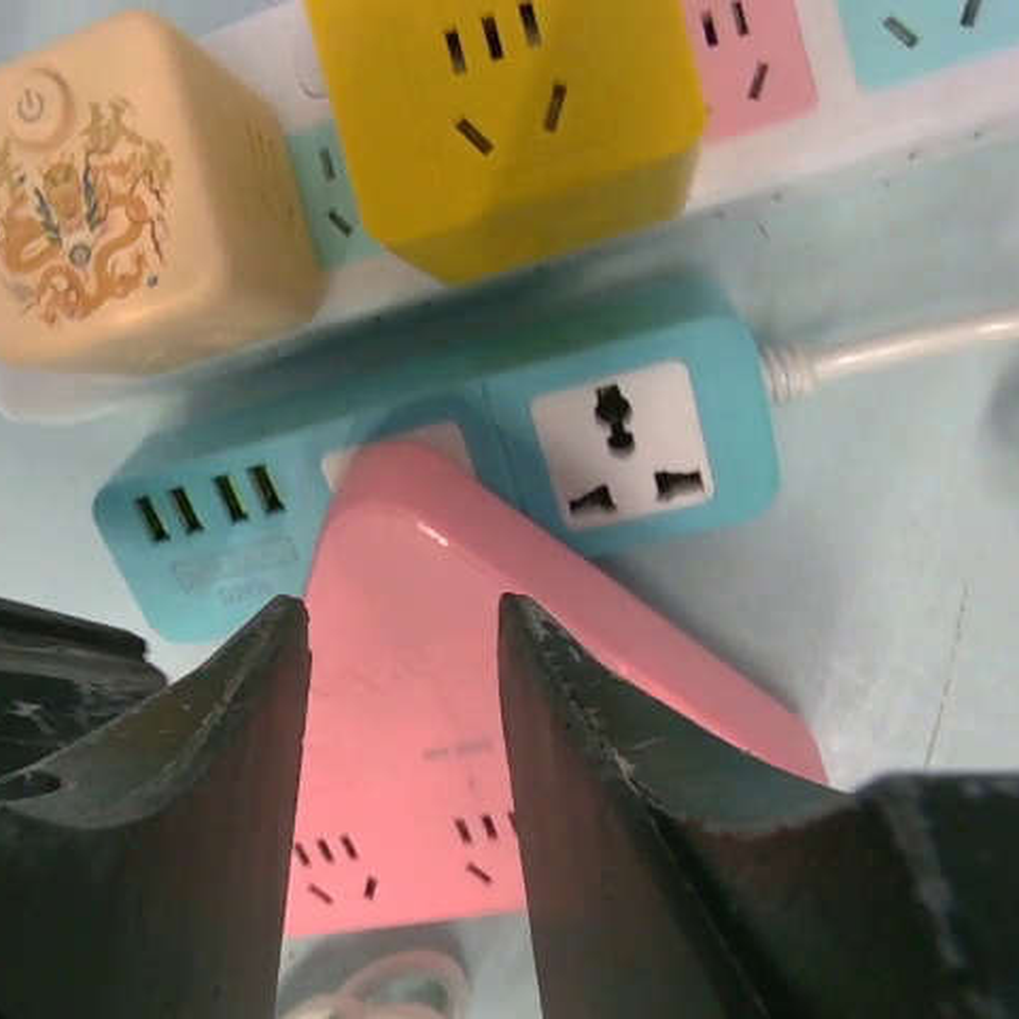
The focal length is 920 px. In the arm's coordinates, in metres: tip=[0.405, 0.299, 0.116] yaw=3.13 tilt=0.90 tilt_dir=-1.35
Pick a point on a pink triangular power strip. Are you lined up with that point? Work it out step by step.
Pink triangular power strip: pixel (406, 828)
Going straight down, the gripper lands at: (451, 594)
Offset right in the image ≈ -0.017 m
Offset up in the image ≈ -0.059 m
Image right, in the arm's axes = (cos(yaw), sin(yaw)) = (cos(3.13), sin(3.13)) = (-1.000, 0.012)
Image up, in the arm's axes = (-sin(yaw), cos(yaw)) = (-0.012, -1.000)
Move = offset right × image right + offset up × image up = -0.017 × (-1.000, 0.012) + (-0.059) × (-0.012, -1.000) = (0.018, 0.059) m
Target = tip + move = (0.405, 0.299) + (0.018, 0.059) = (0.423, 0.358) m
Distance to move = √(0.018² + 0.059²) = 0.062 m
Lined up (within 0.02 m)? 0.062 ≥ 0.02, so no
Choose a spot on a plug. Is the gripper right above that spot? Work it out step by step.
Plug: pixel (519, 107)
Going straight down, the gripper lands at: (451, 594)
Offset right in the image ≈ 0.017 m
Offset up in the image ≈ 0.083 m
Image right, in the arm's axes = (cos(yaw), sin(yaw)) = (cos(3.13), sin(3.13)) = (-1.000, 0.012)
Image up, in the arm's axes = (-sin(yaw), cos(yaw)) = (-0.012, -1.000)
Move = offset right × image right + offset up × image up = 0.017 × (-1.000, 0.012) + 0.083 × (-0.012, -1.000) = (-0.018, -0.083) m
Target = tip + move = (0.405, 0.299) + (-0.018, -0.083) = (0.387, 0.216) m
Distance to move = √((-0.018)² + (-0.083)²) = 0.085 m
Lined up (within 0.02 m)? 0.085 ≥ 0.02, so no
